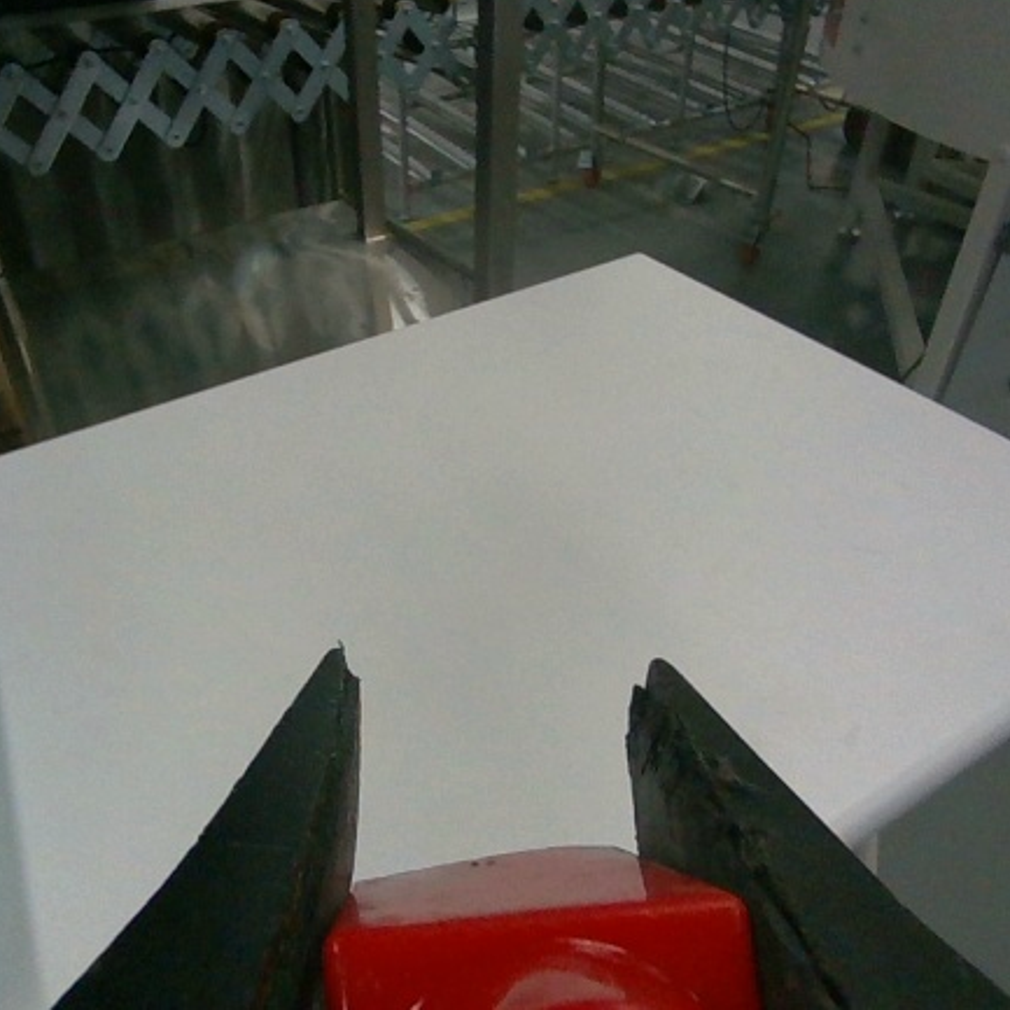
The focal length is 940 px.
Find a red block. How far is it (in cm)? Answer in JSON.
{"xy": [567, 927], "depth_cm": 6.9}
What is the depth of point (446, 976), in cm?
6.9
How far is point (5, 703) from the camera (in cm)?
46.6
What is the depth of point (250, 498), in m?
0.597
